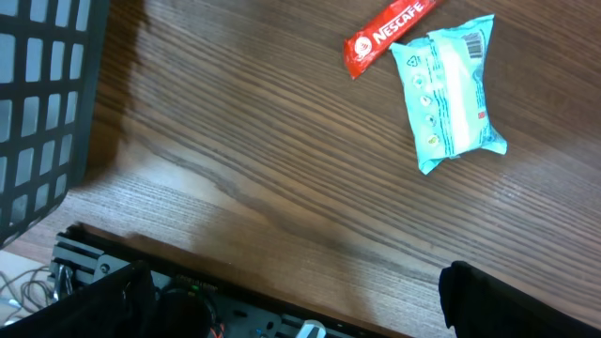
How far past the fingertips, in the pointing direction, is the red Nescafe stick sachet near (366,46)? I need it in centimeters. 21.9 cm
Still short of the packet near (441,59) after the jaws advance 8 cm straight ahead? Yes
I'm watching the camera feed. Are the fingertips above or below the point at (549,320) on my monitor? Above
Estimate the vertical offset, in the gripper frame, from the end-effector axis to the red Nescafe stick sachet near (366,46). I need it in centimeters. Up 5.1 cm
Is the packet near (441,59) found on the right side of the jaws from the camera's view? Yes
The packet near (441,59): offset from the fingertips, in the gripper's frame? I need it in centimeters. Right 11.4 cm, up 4.4 cm, forward 18.9 cm
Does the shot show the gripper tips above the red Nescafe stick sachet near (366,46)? No
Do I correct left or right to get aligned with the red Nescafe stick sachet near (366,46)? Right
